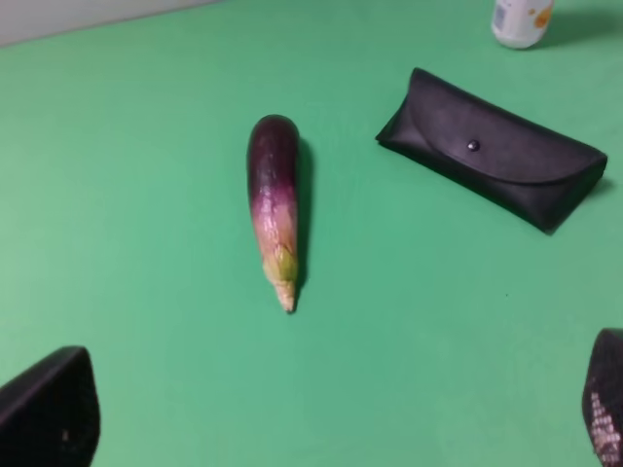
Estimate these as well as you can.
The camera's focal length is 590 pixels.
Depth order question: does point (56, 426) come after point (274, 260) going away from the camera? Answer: No
